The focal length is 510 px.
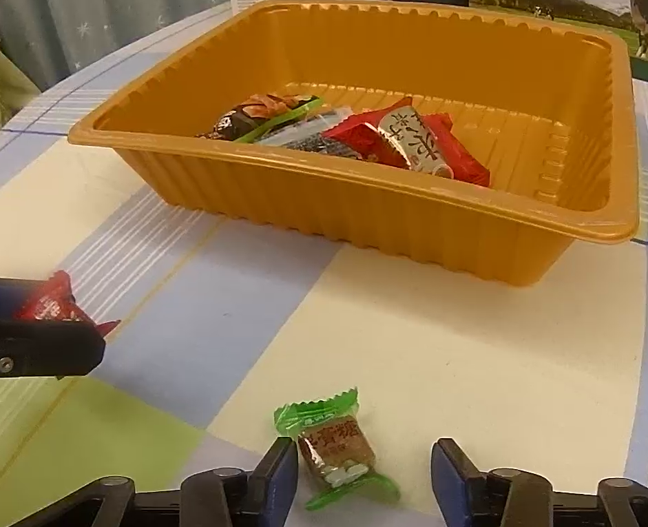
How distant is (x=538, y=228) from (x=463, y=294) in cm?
5.4

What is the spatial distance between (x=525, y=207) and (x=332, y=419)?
0.311 feet

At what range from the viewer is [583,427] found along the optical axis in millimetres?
162

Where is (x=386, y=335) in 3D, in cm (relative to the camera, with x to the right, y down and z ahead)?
(2.5, 2.9, 20.5)

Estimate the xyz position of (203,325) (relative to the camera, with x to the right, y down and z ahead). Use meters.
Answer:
(-0.053, 0.026, 0.220)

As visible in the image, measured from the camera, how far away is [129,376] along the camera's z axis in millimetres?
203

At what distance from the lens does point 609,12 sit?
0.375m

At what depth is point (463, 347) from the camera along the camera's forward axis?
0.643ft

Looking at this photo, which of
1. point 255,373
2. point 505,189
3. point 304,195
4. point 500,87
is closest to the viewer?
point 255,373

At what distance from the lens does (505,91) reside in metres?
0.318

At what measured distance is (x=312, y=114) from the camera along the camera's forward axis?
328 mm

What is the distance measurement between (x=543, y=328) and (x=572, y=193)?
0.249 ft

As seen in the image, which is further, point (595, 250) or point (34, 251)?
point (34, 251)

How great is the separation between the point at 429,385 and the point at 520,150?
0.175 meters

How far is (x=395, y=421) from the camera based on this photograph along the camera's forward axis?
175 millimetres

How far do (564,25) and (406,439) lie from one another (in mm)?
276

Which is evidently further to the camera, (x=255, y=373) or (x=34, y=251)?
(x=34, y=251)

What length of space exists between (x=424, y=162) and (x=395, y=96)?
5.92 inches

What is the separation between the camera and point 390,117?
228 millimetres

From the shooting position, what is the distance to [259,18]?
1.180 feet

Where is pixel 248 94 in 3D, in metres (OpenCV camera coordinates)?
(-0.056, -0.123, 0.358)

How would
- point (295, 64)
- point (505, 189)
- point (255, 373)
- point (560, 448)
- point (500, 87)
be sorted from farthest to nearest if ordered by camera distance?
point (295, 64) > point (500, 87) > point (505, 189) > point (255, 373) > point (560, 448)

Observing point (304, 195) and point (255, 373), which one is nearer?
point (255, 373)
